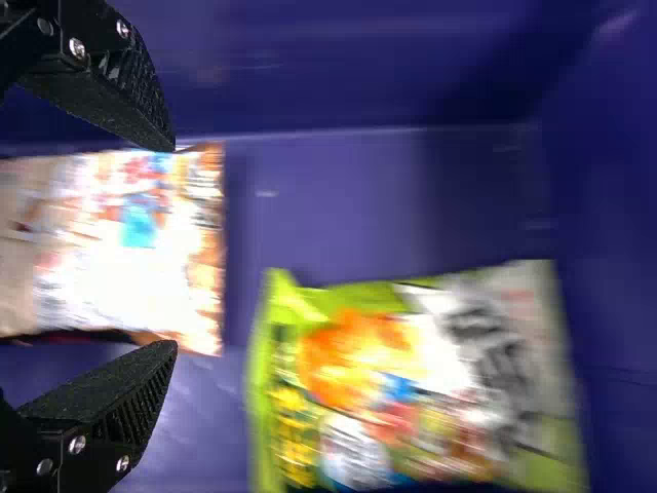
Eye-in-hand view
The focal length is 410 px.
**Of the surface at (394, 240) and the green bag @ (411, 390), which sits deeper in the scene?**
the surface at (394, 240)

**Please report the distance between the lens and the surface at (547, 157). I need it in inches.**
approximately 13.3 inches

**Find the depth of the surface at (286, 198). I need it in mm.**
approximately 352 millimetres

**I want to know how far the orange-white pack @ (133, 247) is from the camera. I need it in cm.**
approximately 30.2 centimetres

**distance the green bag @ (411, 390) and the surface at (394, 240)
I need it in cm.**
approximately 12.1 centimetres

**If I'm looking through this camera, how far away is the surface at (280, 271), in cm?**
approximately 31.4 centimetres

